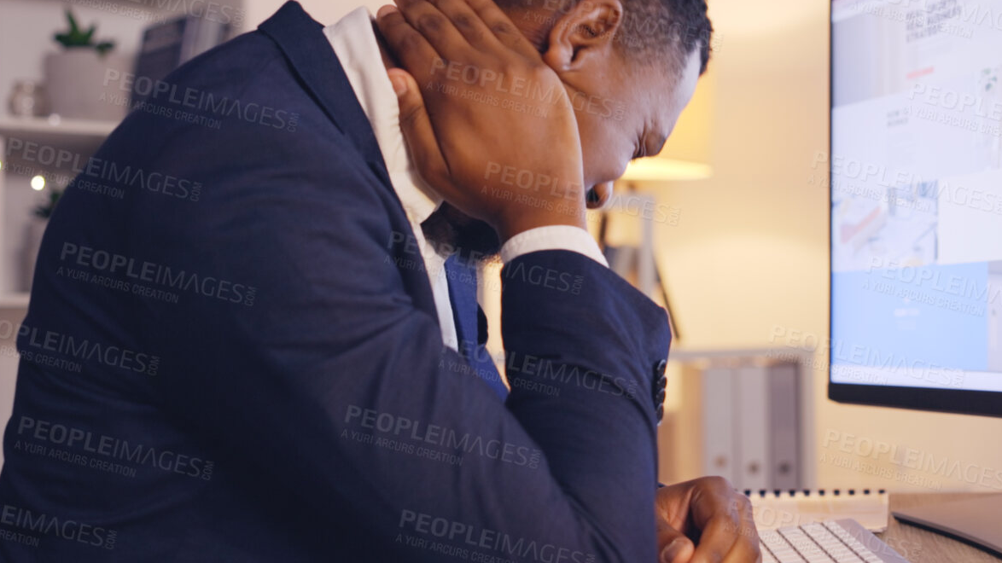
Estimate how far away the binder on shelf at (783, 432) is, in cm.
276.0
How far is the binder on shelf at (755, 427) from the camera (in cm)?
273.6
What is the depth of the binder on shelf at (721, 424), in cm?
272.7
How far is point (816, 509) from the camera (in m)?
1.047
